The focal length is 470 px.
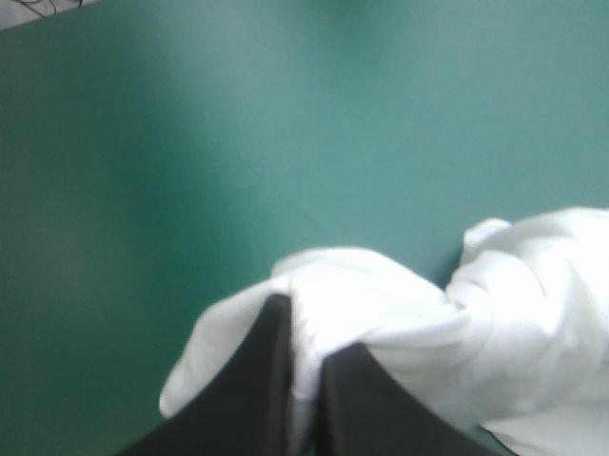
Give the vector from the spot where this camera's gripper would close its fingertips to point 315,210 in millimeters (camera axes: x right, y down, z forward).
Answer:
(12, -26, 300)

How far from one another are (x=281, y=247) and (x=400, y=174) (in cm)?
12.8

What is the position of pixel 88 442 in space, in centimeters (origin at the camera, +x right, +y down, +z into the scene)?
(-15.8, 17.7, 35.3)

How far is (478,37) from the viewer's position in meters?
0.490

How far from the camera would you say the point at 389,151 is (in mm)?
441

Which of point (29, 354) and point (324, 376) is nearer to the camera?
point (324, 376)

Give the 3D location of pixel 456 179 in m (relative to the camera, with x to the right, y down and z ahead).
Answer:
(0.139, -0.023, 0.422)

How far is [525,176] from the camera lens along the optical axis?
0.418 metres

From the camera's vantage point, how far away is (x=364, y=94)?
18.57 inches

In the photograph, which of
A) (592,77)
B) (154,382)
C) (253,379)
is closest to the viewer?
(253,379)

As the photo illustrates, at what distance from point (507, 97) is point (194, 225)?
1.051 ft

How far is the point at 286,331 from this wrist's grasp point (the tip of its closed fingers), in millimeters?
24

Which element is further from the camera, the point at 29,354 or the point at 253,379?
the point at 29,354

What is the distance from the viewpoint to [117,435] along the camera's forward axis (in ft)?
1.156

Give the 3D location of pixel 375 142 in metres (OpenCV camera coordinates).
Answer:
(0.071, -0.060, 0.447)

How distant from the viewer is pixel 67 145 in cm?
47.3

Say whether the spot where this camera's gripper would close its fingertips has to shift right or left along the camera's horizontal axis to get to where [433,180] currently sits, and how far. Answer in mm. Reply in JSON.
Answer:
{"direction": "right", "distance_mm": 118}

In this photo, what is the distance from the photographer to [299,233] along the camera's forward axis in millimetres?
412

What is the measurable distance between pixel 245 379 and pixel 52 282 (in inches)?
15.48

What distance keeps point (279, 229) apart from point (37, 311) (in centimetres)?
21.5

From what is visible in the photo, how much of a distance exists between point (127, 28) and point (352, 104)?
275 mm

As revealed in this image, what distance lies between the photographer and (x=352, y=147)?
44.6cm

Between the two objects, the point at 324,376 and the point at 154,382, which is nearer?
the point at 324,376

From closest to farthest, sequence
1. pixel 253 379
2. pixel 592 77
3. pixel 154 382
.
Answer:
pixel 253 379 < pixel 154 382 < pixel 592 77

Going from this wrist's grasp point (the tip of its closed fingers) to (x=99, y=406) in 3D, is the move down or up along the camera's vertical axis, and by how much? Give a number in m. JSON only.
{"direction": "down", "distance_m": 0.123}

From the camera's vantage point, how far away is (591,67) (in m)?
0.462

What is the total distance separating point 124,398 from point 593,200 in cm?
41.3
